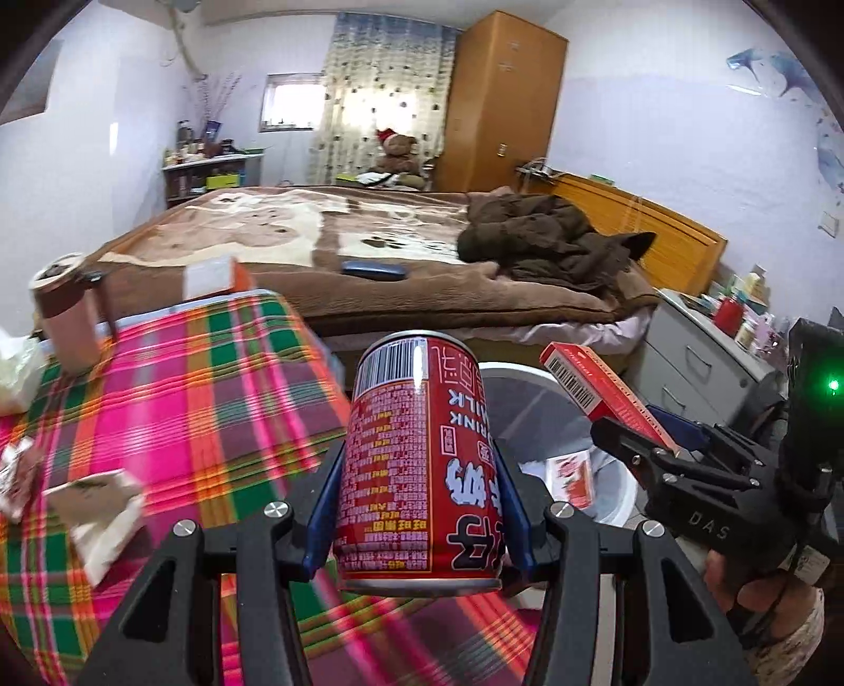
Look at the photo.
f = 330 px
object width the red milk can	44mm.
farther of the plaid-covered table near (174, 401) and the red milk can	The plaid-covered table.
